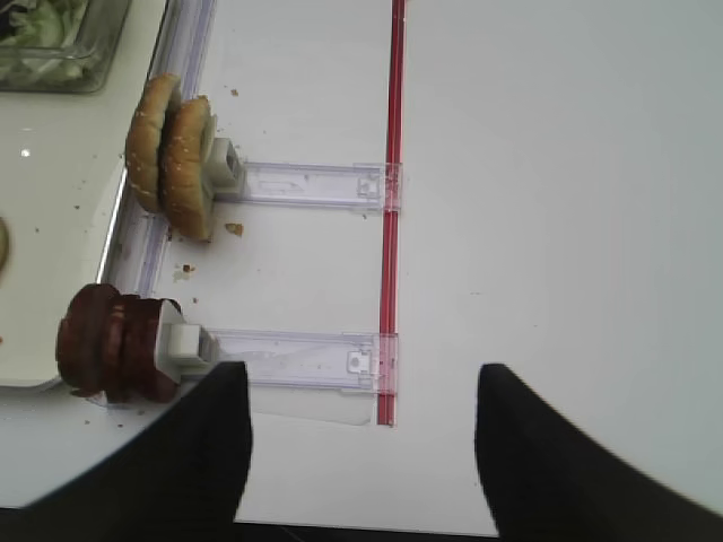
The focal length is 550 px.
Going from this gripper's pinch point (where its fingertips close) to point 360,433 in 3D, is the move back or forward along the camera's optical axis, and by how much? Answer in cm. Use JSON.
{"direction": "forward", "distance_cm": 21.7}

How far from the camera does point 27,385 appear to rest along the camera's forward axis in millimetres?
323

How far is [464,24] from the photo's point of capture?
0.47 meters

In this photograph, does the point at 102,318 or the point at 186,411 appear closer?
the point at 186,411

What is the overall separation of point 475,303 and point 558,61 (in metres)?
0.22

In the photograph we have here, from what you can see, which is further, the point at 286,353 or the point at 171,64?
the point at 171,64

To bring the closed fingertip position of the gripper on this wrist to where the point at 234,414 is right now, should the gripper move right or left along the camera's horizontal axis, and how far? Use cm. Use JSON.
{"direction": "left", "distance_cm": 2.4}

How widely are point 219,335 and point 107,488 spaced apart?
29.4 centimetres

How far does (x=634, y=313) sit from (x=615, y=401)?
61 millimetres

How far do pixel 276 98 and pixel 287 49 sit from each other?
5.1 centimetres

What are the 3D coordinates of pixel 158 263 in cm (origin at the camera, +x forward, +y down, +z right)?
(37.9, 0.7, -14.1)

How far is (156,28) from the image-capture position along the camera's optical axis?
459 mm

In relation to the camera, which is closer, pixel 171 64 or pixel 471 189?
pixel 471 189

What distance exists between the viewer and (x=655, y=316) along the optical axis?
0.36 meters

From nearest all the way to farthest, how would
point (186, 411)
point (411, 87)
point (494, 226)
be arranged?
point (186, 411) < point (494, 226) < point (411, 87)

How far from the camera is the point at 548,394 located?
34.5cm

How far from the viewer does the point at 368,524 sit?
317mm

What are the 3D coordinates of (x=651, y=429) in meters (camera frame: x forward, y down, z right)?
(0.337, 0.107, 0.173)

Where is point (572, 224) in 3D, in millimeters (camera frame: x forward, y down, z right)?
(392, -21, 147)

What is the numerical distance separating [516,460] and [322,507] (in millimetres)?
272

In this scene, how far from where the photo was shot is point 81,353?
285 mm

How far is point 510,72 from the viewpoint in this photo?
44.7 centimetres

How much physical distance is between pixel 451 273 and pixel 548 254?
6.9 cm

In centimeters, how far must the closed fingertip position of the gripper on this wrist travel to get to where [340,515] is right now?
23.2

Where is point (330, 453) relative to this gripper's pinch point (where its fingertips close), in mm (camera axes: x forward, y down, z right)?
(213, 87, -20)

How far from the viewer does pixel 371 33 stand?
1.520 ft

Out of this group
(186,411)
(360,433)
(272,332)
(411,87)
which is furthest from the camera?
(411,87)
